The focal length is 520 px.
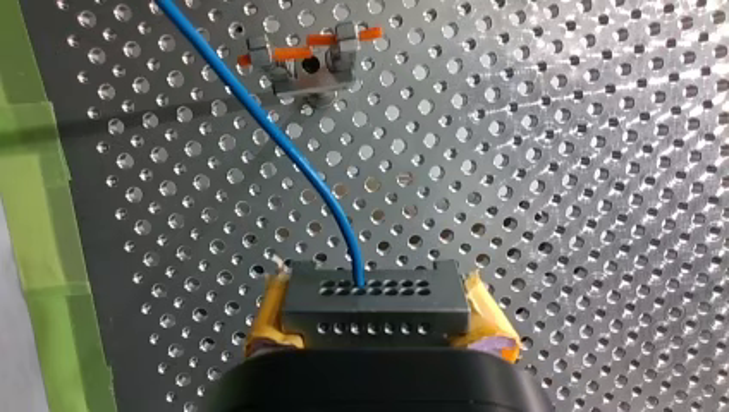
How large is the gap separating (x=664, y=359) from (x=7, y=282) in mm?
423

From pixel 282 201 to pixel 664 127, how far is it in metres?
0.240

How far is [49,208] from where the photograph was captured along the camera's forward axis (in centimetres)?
30.6

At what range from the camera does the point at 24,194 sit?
30.4 centimetres

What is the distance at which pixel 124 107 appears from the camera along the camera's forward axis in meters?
0.301

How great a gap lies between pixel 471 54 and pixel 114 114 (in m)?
0.210

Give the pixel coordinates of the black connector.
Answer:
(375, 301)

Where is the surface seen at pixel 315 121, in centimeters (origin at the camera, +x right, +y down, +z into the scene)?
(-3.0, -5.9, 30.6)

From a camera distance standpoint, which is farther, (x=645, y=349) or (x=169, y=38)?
(x=645, y=349)

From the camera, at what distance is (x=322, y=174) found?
31.5 cm

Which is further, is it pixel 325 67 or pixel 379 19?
pixel 379 19

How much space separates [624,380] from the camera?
0.352m

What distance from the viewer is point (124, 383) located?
12.93 inches

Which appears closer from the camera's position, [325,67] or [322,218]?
[325,67]

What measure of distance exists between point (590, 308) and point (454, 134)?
0.145 m

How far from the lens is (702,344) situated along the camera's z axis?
1.138 ft

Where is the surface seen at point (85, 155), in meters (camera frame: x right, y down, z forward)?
(-0.164, -0.038, 0.302)

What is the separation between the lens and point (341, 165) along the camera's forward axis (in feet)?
1.022
